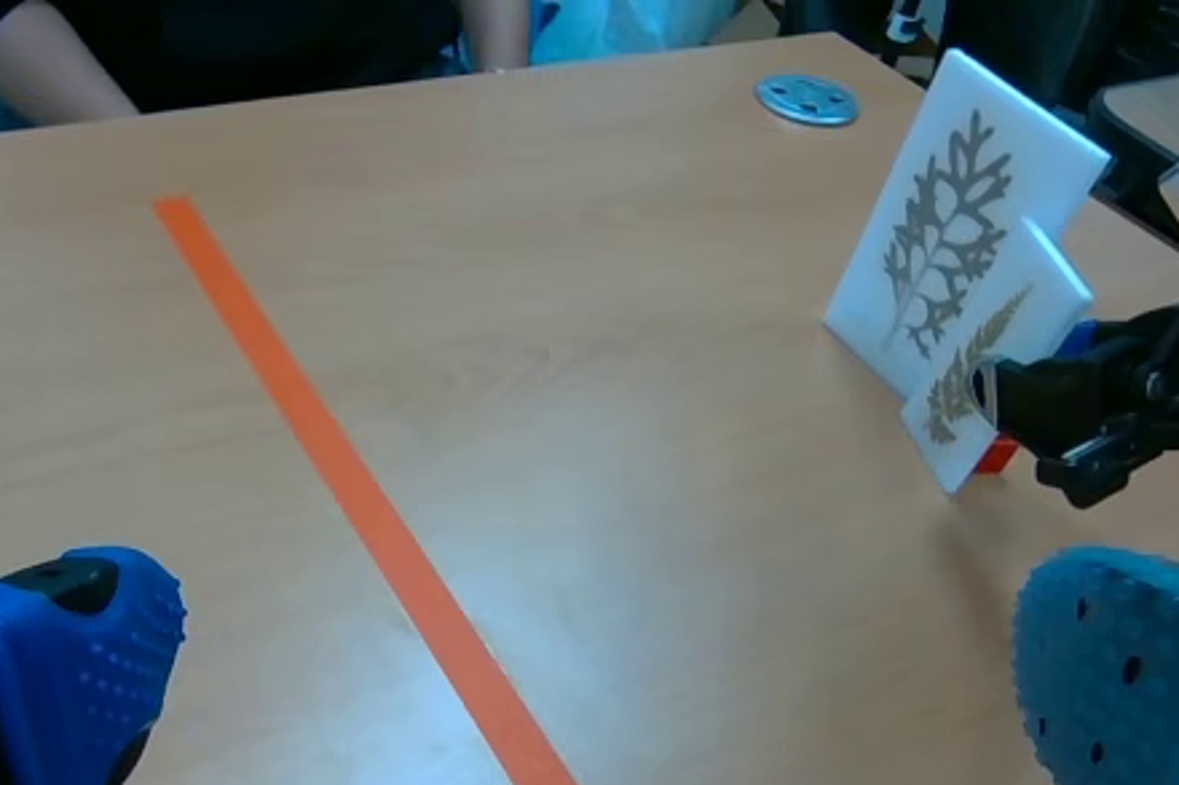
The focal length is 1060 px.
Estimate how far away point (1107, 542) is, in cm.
47.7
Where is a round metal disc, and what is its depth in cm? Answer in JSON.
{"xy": [807, 97], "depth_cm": 73.2}
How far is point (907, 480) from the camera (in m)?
0.486
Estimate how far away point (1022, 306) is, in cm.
44.3
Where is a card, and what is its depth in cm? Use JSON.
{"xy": [984, 162], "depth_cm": 45.9}
